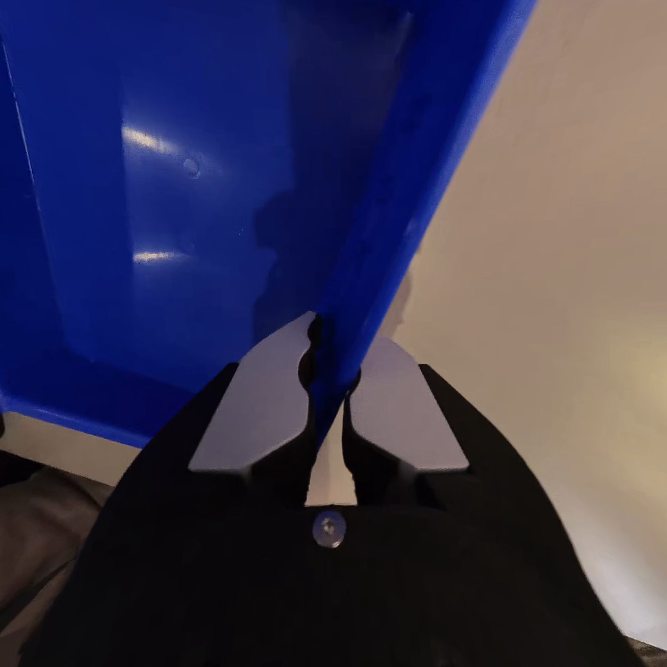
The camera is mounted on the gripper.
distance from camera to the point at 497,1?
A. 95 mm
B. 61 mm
B. 61 mm
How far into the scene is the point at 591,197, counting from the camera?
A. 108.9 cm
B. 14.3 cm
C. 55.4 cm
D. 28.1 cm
B. 14.3 cm
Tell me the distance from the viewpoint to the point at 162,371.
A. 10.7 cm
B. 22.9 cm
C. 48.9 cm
B. 22.9 cm
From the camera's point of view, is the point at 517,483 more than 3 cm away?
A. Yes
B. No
A. Yes
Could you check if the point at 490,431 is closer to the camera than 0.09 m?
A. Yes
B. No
A. Yes
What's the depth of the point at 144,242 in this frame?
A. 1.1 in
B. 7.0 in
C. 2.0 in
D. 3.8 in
B. 7.0 in
